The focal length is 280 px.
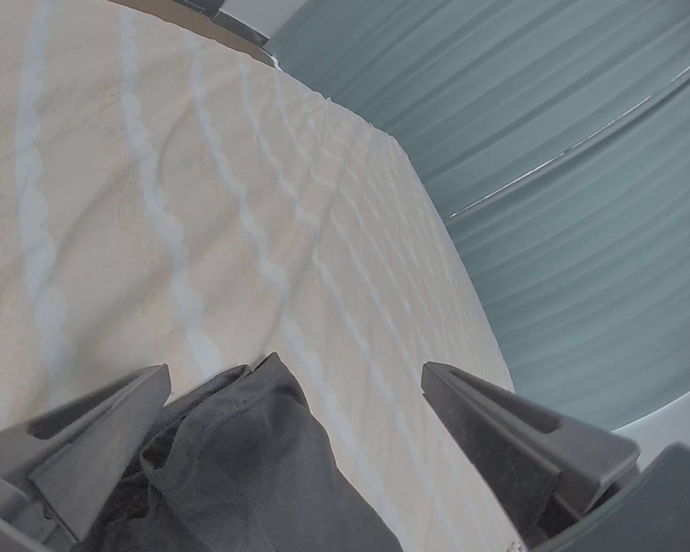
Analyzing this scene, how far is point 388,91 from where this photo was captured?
1.355 m

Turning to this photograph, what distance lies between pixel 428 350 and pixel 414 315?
56 millimetres

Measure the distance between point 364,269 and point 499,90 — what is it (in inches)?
56.29

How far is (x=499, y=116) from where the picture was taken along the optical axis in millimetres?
1171

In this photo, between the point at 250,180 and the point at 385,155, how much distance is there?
1.974 feet

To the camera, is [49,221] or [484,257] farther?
[484,257]

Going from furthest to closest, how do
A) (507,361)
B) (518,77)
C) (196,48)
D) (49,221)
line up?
(507,361) > (518,77) > (196,48) > (49,221)

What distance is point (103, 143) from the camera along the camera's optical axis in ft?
0.358

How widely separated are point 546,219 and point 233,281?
1.515 m

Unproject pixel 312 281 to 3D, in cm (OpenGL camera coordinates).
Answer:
(-2.7, -0.5, -23.4)

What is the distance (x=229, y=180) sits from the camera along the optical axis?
0.628 feet

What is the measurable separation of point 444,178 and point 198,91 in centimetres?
139.1

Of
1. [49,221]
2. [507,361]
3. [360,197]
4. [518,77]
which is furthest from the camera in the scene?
[507,361]

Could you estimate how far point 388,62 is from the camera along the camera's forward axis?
4.255ft

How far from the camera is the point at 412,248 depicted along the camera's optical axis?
21.34 inches

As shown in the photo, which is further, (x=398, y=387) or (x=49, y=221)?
(x=398, y=387)

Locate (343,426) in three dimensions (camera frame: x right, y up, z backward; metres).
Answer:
(0.002, -0.115, -0.203)

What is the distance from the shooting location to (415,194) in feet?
2.719

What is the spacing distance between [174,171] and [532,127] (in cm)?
155.9

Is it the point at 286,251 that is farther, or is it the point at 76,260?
the point at 286,251

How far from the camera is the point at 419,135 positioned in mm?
1364

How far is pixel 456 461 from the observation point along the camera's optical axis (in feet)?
1.199

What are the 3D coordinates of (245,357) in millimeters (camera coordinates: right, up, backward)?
(-57, -50, -155)
